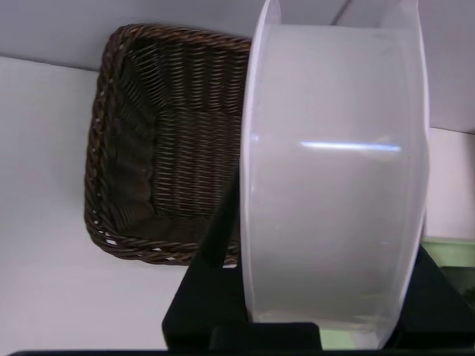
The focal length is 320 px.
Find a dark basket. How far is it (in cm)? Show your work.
Pixel: (118, 148)
Edges: (150, 263), (177, 26)
Size in pixels = sqrt((177 - 150)^2 + (263 - 26)^2) = 239 px
True size: about 20.1 cm
Depth = focal length * true size / size in pixels = 320 * 20.1 / 239 = 26.9 cm
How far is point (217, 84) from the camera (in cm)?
33.6
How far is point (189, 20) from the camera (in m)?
0.288
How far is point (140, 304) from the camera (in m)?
0.317
